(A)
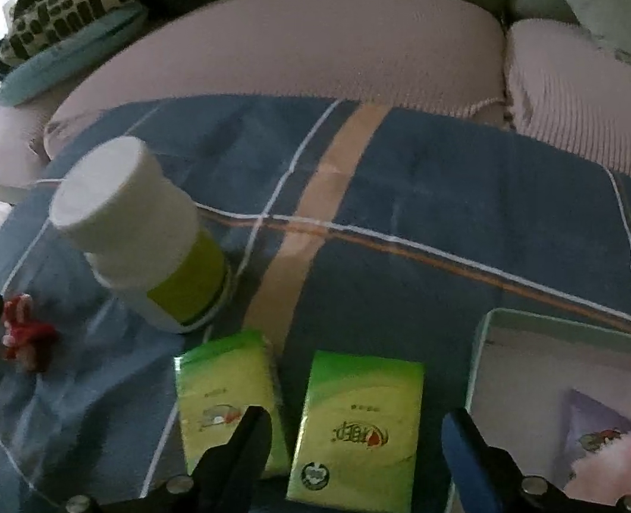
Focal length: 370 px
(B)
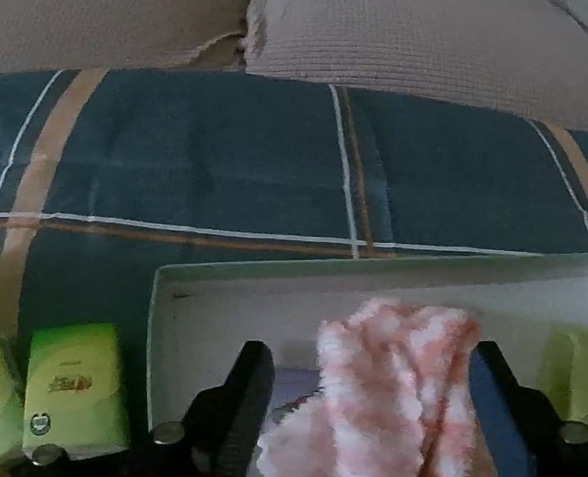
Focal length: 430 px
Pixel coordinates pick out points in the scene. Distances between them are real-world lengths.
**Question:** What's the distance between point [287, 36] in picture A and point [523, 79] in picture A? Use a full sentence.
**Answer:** From point [287, 36] in picture A to point [523, 79] in picture A it is 29.6 cm.

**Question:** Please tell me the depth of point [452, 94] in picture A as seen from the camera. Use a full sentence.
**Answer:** The z-distance from the camera to point [452, 94] in picture A is 31.9 cm.

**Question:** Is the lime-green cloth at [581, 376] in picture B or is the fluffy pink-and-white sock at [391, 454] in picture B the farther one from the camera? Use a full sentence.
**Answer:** Of the pair the lime-green cloth at [581, 376] in picture B and the fluffy pink-and-white sock at [391, 454] in picture B, the one farther out is the lime-green cloth.

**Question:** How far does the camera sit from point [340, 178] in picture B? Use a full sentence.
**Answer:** The photo places point [340, 178] in picture B at a depth of 26.6 cm.

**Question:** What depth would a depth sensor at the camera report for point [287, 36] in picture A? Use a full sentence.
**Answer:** The depth of point [287, 36] in picture A is 41.8 cm.

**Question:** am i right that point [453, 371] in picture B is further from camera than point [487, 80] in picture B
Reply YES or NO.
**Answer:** NO.

